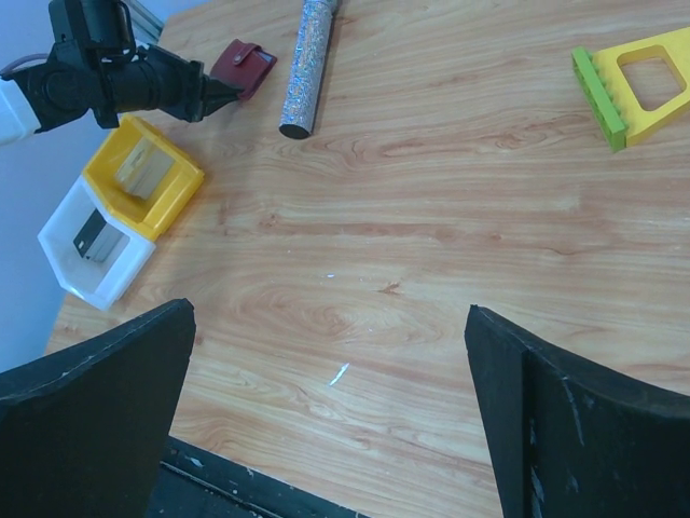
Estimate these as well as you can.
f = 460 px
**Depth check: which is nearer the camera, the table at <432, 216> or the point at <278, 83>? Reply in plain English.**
The table at <432, 216>, I think.

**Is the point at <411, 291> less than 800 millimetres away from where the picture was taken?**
Yes.

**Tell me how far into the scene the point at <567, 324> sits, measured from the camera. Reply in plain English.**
Depth: 368 millimetres.

